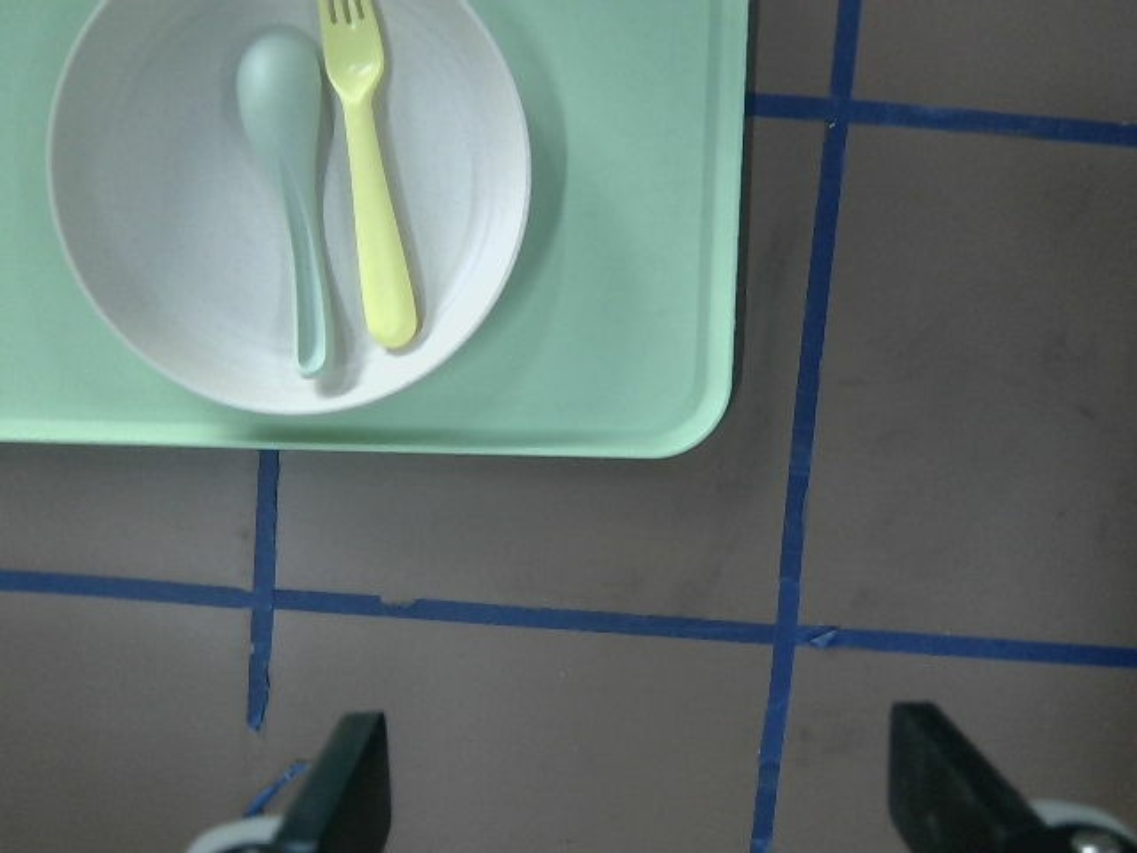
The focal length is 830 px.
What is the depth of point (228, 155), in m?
0.357
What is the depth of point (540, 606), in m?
0.382
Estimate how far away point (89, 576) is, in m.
0.377
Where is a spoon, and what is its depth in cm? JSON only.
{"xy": [278, 71], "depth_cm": 34.1}
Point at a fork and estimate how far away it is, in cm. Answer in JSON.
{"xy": [352, 57], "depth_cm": 34.7}
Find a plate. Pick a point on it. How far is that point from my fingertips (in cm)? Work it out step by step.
Where the fingertips would meet: at (633, 726), depth ≈ 16.0 cm
Plate: at (167, 214), depth ≈ 35.7 cm
Forward = object depth - fingertip depth = 35.7 - 16.0 = 19.7 cm
Right of the fingertips ≈ -18.7 cm
Down from the fingertips ≈ -15.1 cm
Total distance = sqrt(forward^2 + right^2 + down^2) = sqrt(19.7^2 + (-18.7)^2 + (-15.1)^2) = 31.1 cm
